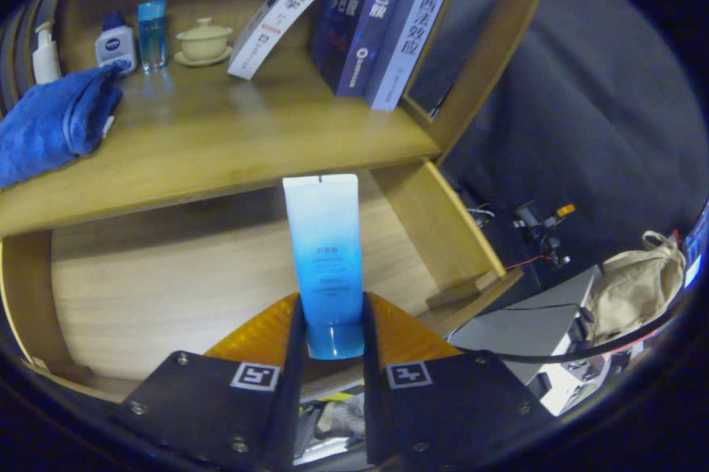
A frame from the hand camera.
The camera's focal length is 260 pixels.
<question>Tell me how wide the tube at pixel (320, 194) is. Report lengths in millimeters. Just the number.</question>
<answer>34</answer>
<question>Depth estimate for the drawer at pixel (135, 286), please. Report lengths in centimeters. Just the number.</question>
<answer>21.5</answer>
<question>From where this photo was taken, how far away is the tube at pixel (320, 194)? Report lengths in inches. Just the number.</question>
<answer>4.9</answer>
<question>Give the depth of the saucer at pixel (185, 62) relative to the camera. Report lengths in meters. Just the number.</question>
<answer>0.282</answer>
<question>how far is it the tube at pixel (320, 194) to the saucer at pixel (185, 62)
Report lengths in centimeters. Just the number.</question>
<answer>34.4</answer>
